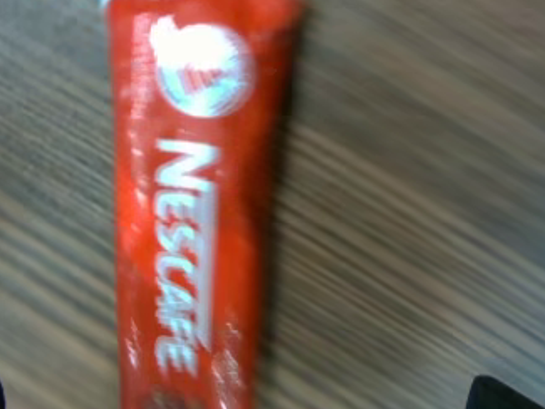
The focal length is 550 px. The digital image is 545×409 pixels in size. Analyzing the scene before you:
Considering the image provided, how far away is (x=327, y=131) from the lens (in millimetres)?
104

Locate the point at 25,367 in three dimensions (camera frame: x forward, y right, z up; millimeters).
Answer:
(129, -61, -40)

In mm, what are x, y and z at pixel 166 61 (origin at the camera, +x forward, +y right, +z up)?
(93, -18, 25)

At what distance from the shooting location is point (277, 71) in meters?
0.096

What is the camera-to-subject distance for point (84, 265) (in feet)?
0.389

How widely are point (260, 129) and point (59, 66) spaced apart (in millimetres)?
45

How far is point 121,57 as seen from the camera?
9.6 centimetres

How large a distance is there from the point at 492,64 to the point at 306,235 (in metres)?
0.046

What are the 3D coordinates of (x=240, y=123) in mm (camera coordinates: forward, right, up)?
(95, -6, 14)

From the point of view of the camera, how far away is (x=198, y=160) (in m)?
0.096

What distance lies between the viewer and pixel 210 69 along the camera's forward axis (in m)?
0.092

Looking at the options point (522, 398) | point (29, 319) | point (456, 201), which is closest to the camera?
point (522, 398)

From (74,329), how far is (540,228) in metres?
0.101

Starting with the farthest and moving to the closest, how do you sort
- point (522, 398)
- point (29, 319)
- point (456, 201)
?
1. point (29, 319)
2. point (456, 201)
3. point (522, 398)

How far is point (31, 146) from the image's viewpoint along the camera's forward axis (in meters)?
0.113

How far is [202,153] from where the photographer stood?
96 mm

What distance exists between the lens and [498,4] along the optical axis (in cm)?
9.4

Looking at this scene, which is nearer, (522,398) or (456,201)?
(522,398)

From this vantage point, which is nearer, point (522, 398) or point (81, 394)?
point (522, 398)

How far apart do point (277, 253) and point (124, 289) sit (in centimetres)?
3.2

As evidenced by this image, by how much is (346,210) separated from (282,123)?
2.1 centimetres

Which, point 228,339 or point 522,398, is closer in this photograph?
point 522,398

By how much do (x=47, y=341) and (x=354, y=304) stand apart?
2.85 inches
